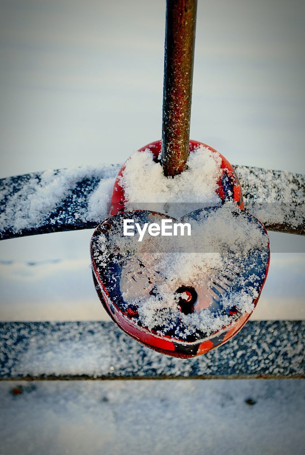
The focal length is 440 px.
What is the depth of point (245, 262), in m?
0.160
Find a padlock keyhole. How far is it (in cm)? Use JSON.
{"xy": [187, 299], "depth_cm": 15.3}
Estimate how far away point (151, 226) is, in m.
0.169
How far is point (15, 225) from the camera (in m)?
0.223
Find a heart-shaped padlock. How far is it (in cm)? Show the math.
Position in the image: (182, 270)
Edges: (107, 312), (260, 223)
Apparent size = √((260 - 107)² + (312 - 223)²) = 177 px
True size ≈ 6.4 cm
Distance from the camera = focal length × true size / apparent size = 440 × 6.4 / 177 = 15.9 cm
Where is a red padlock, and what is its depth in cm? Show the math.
Position in the image: (185, 292)
Edges: (160, 142), (182, 357)
Apparent size = √((182 - 160)² + (357 - 142)²) = 216 px
True size ≈ 7.7 cm
Distance from the camera = focal length × true size / apparent size = 440 × 7.7 / 216 = 15.7 cm
